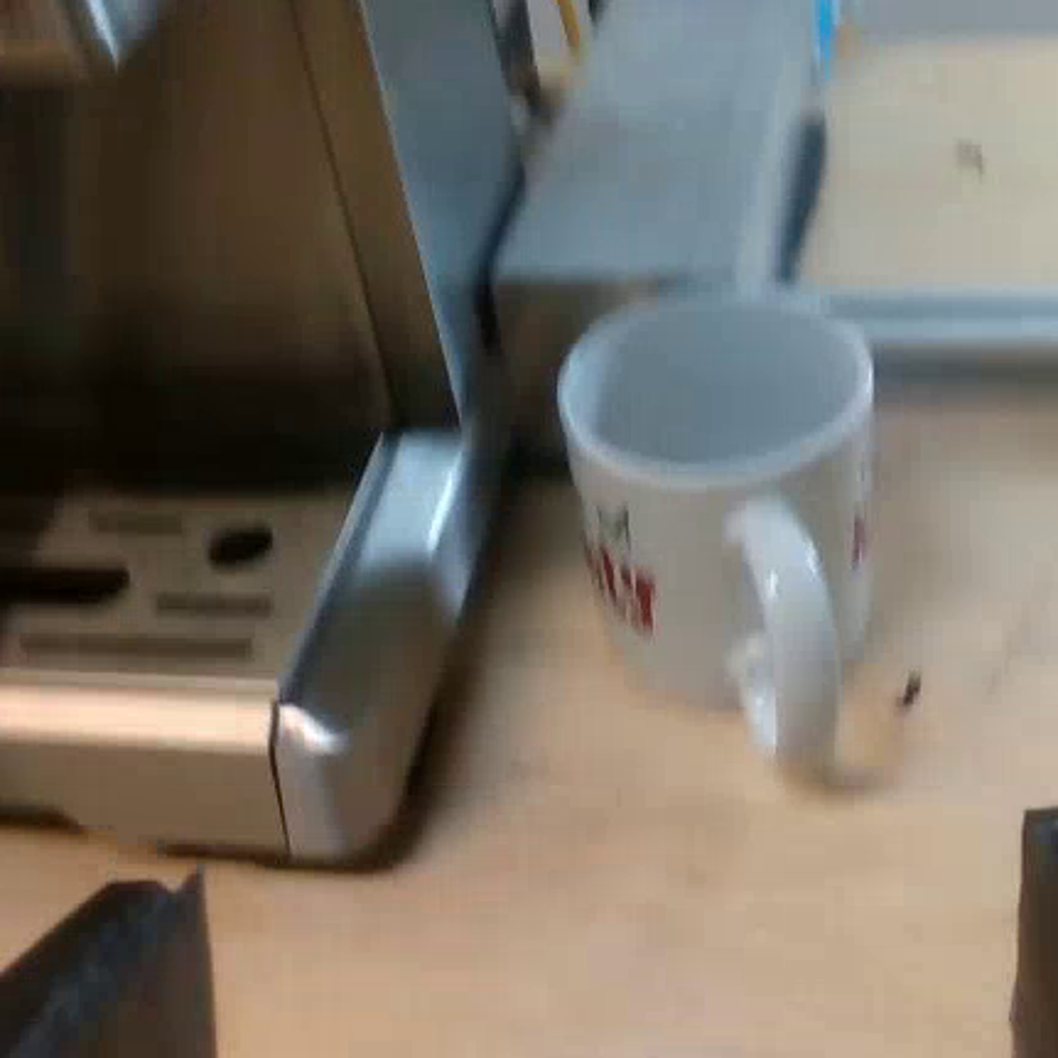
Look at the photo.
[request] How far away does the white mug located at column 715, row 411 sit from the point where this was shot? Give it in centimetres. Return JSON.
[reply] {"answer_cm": 42.9}
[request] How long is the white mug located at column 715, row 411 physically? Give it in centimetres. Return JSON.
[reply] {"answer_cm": 11.3}
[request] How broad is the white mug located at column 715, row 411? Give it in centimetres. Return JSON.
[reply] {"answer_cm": 7.5}
